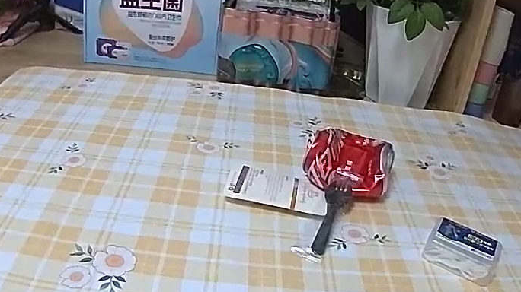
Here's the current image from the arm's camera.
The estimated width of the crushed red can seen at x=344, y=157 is 10 centimeters.
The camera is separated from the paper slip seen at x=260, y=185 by 51 centimeters.
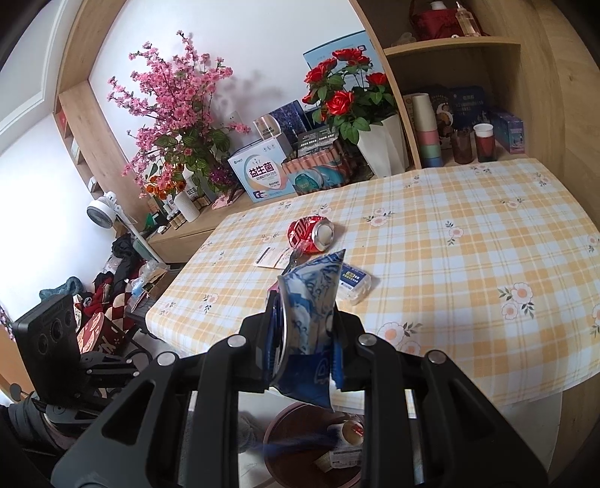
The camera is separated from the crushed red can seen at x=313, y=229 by 48 centimeters.
